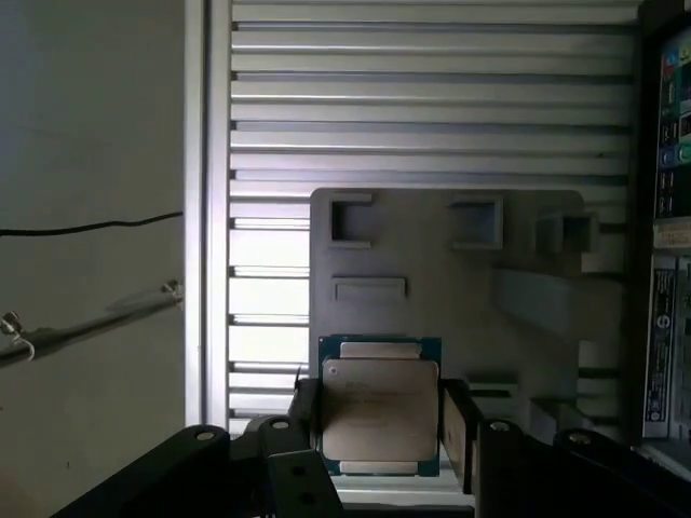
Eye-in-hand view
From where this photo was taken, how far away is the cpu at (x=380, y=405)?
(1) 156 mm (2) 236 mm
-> 1
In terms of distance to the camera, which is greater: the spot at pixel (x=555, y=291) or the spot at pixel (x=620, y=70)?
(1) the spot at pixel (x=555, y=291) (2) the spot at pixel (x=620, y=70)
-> 2
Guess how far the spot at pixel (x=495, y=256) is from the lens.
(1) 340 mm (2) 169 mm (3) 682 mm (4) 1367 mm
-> 1
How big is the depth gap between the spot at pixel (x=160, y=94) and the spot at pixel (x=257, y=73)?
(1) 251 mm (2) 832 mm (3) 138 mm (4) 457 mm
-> 2
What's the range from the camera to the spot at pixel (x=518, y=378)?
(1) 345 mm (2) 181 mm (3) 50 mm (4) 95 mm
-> 1
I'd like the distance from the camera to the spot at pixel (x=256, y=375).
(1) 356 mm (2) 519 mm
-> 1
